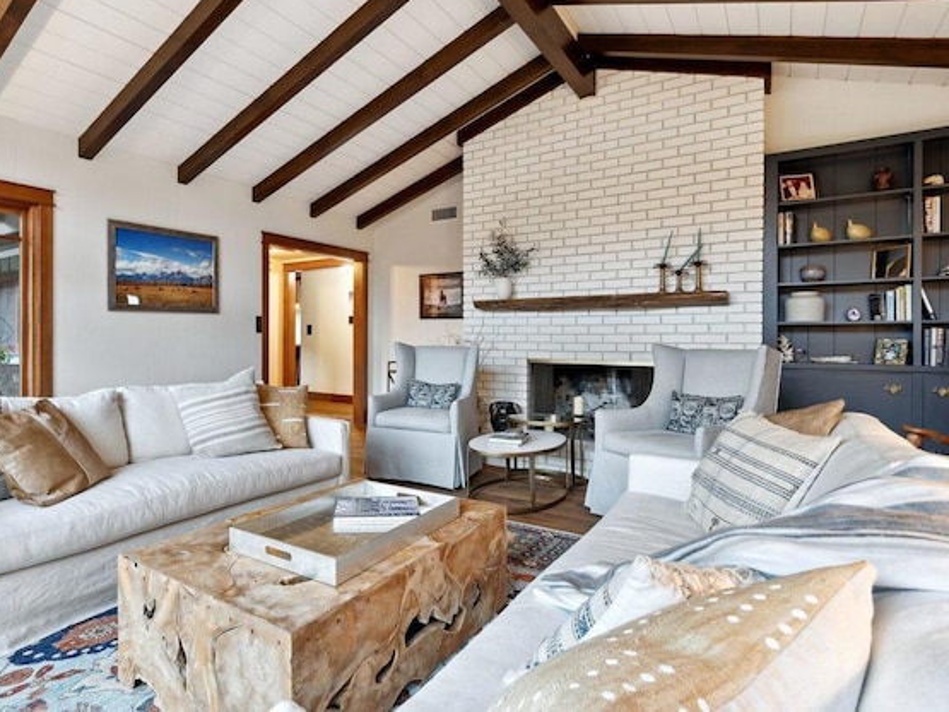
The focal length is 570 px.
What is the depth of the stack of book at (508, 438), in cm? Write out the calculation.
Edges: (488, 436), (529, 438)
Real span ≈ 24.0 cm
Span in the image = √((529 − 488)² + (438 − 436)²) = 41 px
Distance = focal length × real span / span in the image = 570 × 24.0 / 41 = 333.7 cm
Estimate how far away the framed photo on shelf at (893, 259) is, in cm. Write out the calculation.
Edges: (870, 261), (911, 261)
Real span ≈ 26.6 cm
Span in the image = 911 − 870 = 41 px
Distance = focal length × real span / span in the image = 570 × 26.6 / 41 = 369.8 cm
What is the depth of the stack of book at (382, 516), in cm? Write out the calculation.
Edges: (333, 515), (419, 513)
Real span ≈ 28.5 cm
Span in the image = √((419 − 333)² + (515 − 513)²) = 86 px
Distance = focal length × real span / span in the image = 570 × 28.5 / 86 = 188.9 cm
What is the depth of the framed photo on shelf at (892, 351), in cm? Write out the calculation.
Edges: (874, 351), (910, 351)
Real span ≈ 23.7 cm
Span in the image = 910 − 874 = 36 px
Distance = focal length × real span / span in the image = 570 × 23.7 / 36 = 375.2 cm
